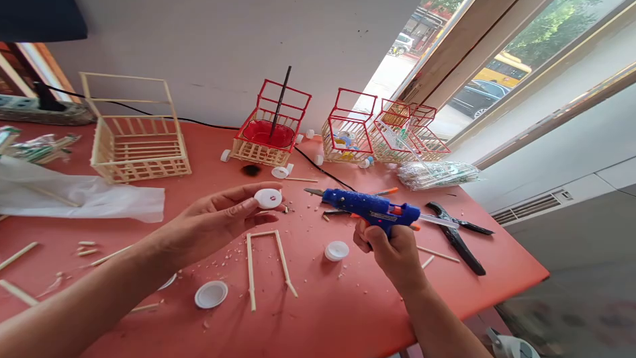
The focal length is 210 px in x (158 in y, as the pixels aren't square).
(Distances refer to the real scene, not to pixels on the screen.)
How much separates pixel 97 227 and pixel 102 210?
9.3cm

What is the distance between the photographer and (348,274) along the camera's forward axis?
1.064 feet

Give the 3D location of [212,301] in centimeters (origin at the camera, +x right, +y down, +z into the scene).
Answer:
(-11.8, 18.2, 25.7)

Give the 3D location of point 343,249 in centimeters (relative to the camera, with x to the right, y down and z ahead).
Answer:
(3.9, 14.4, 33.3)

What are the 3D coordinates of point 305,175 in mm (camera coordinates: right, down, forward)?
(-26, -10, 454)

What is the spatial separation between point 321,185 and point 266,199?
210 millimetres

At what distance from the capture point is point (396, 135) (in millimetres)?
571

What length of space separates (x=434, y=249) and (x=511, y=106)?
1.023 m

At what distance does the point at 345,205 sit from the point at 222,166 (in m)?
0.290

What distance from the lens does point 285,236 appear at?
342 millimetres

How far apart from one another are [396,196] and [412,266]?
27.6 centimetres

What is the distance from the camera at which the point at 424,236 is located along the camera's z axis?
1.402 feet

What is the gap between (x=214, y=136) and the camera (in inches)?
17.87

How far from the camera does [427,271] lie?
1.233 ft

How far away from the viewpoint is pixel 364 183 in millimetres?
499

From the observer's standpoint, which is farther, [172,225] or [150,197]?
[150,197]

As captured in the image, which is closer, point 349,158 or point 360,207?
point 360,207

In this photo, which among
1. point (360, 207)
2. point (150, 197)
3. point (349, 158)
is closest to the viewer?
point (360, 207)

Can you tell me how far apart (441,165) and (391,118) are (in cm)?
28.8

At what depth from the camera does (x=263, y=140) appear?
430 mm

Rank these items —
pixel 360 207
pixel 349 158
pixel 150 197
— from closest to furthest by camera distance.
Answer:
pixel 360 207 → pixel 150 197 → pixel 349 158

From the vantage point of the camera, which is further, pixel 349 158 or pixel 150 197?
pixel 349 158

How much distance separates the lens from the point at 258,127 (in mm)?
437
